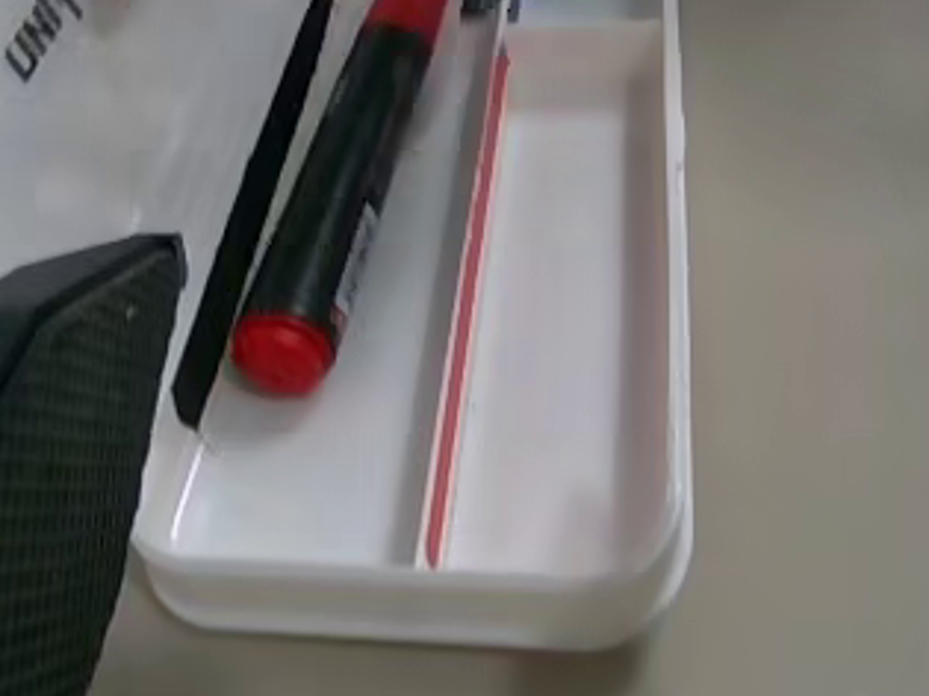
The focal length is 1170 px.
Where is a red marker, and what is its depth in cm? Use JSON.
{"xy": [302, 299], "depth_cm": 20.7}
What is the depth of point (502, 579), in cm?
16.1
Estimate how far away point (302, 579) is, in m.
0.165
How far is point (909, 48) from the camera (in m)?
0.270
